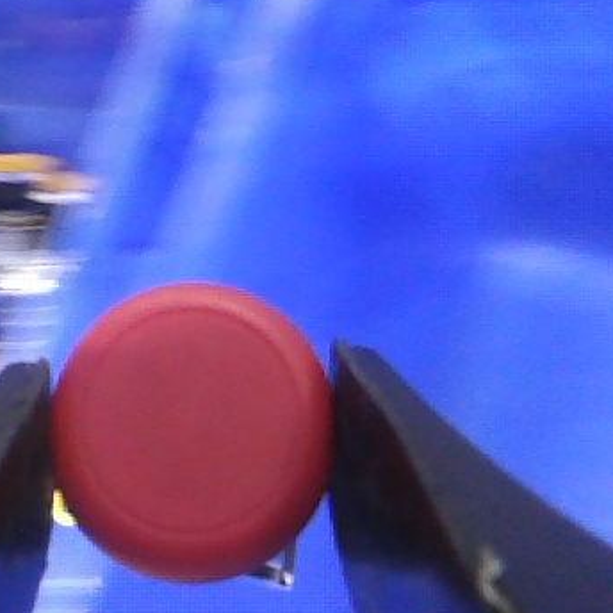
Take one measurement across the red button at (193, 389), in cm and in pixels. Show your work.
Physical span ~ 4.0 cm
Edge pixels: (186, 583), (197, 284)
Span in pixels = sqrt((197 - 186)**2 + (583 - 284)**2) = 299 px
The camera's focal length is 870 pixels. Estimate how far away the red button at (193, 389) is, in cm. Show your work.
Depth = focal length * physical span / span in pixels = 870 * 4.0 / 299 = 11.6 cm
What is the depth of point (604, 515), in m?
0.28
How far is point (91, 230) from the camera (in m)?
0.26
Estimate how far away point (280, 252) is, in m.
0.24
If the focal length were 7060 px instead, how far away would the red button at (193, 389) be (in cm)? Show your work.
Depth = focal length * physical span / span in pixels = 7060 * 4.0 / 299 = 94.4 cm
